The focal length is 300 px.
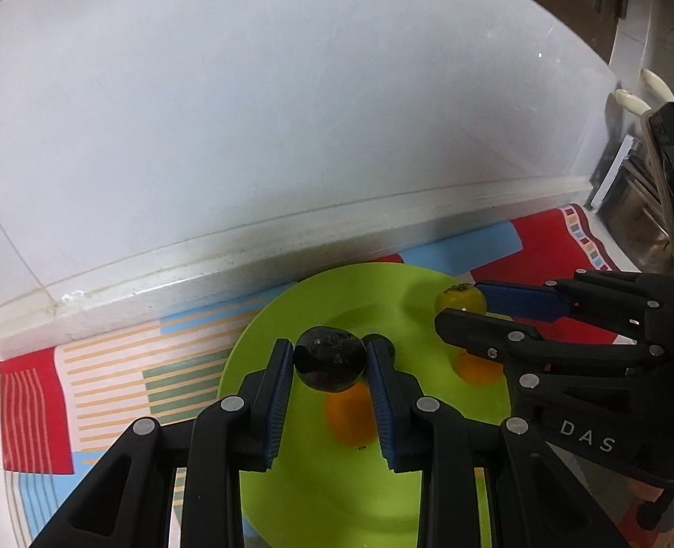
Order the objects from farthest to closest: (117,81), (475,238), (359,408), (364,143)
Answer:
(475,238) → (364,143) → (359,408) → (117,81)

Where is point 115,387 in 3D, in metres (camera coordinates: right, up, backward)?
(-0.151, -0.079, -0.154)

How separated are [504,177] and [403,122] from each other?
0.521 feet

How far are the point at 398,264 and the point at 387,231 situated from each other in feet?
0.089

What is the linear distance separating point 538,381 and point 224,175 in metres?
0.173

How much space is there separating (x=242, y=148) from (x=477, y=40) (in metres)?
0.168

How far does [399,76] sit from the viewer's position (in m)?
0.145

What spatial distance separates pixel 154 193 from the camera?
0.457ft

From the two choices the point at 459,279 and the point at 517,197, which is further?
the point at 517,197

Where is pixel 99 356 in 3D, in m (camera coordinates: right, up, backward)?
(-0.170, -0.060, -0.159)

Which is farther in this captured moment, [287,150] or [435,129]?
[435,129]

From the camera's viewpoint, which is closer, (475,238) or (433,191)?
(433,191)

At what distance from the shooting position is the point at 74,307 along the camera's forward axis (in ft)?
0.488

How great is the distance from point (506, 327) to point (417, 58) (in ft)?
0.501

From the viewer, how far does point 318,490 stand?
133 millimetres

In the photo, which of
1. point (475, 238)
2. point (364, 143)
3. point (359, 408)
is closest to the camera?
point (359, 408)

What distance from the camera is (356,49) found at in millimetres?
125

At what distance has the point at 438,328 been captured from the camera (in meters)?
0.137

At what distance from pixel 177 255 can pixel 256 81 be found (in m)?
0.117

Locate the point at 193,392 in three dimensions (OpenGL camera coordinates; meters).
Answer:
(-0.091, -0.076, -0.166)

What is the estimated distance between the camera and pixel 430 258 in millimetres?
248

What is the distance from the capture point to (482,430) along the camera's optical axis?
0.066 m

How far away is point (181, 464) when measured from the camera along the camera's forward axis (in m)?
0.062
